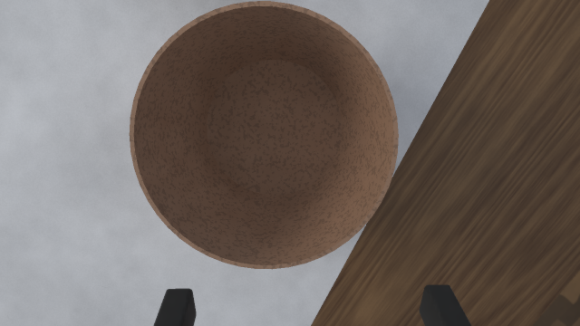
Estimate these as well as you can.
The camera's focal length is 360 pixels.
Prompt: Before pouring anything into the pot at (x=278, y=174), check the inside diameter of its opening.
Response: 0.110 m

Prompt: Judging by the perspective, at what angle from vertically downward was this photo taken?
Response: 10°

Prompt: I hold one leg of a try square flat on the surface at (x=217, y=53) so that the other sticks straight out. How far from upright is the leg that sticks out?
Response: 77°

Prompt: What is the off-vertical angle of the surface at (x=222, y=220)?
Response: 10°

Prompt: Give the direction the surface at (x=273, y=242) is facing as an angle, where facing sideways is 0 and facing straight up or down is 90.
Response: 7°

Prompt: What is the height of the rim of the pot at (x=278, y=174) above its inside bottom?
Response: 0.070 m

